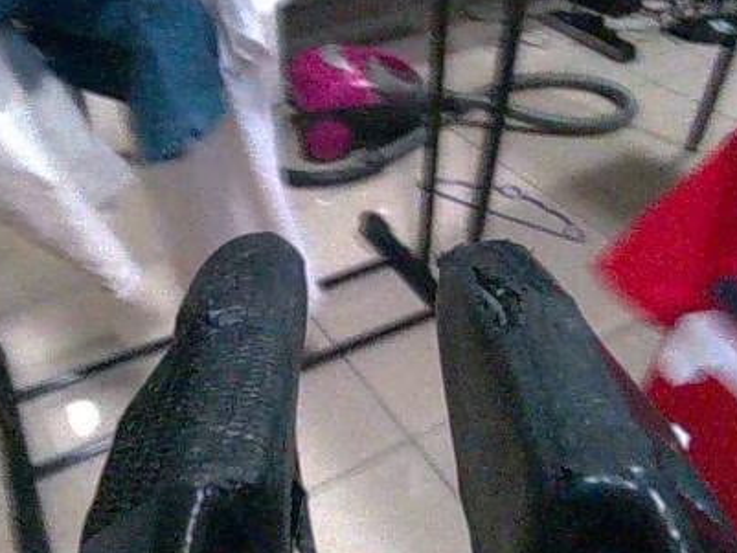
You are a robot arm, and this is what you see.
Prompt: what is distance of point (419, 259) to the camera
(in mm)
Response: 1219

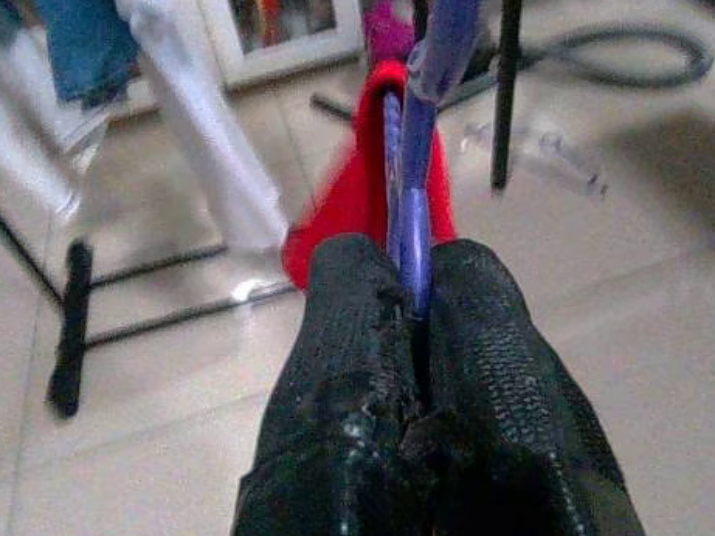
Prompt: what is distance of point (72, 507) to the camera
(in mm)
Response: 872

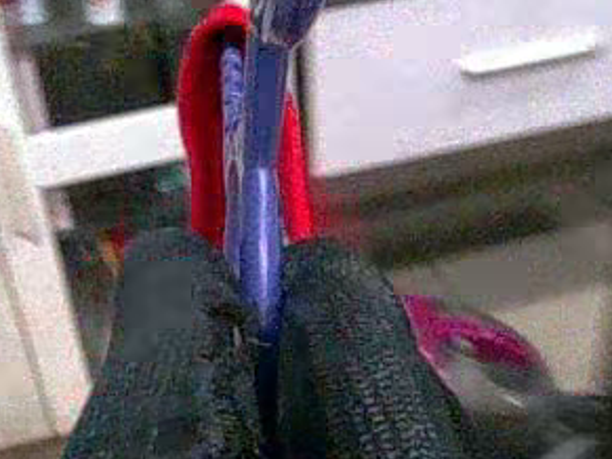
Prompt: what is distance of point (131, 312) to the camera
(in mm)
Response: 76

